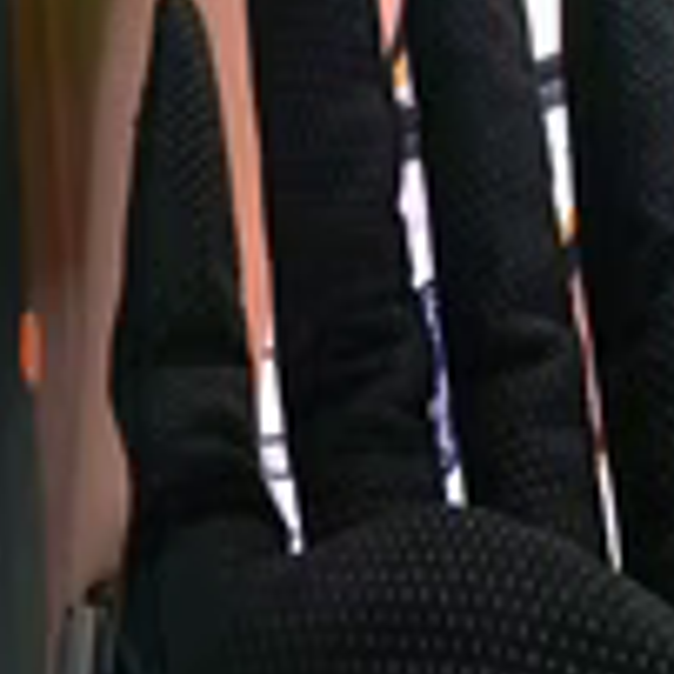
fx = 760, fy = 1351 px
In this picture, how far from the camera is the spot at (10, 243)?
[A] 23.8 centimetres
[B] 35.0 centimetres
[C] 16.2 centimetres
[B] 35.0 centimetres
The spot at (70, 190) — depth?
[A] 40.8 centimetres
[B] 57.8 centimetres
[A] 40.8 centimetres
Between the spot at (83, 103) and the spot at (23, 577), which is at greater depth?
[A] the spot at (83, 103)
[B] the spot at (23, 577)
[A] the spot at (83, 103)
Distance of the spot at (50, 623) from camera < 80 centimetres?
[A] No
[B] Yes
[B] Yes
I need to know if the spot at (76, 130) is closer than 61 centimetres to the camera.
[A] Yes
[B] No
[A] Yes
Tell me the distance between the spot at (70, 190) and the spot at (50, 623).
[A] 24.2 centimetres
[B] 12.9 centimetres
[B] 12.9 centimetres
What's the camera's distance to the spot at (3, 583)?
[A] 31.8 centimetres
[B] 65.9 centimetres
[A] 31.8 centimetres
